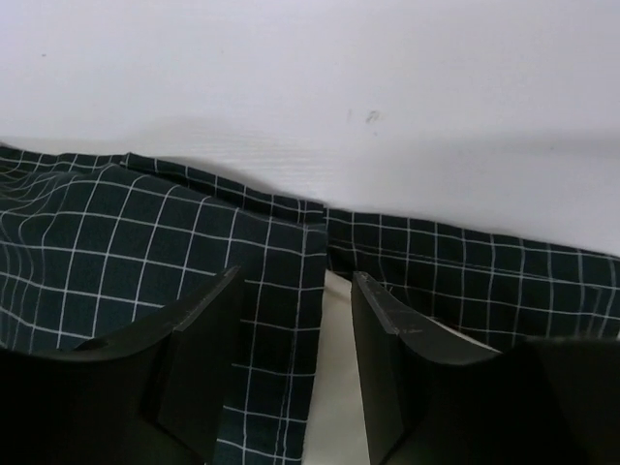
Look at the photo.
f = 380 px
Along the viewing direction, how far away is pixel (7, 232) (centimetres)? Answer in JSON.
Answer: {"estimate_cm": 17.0}
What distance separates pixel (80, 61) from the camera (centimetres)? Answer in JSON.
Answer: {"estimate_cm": 24.2}
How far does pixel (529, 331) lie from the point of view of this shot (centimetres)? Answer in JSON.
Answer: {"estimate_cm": 19.3}
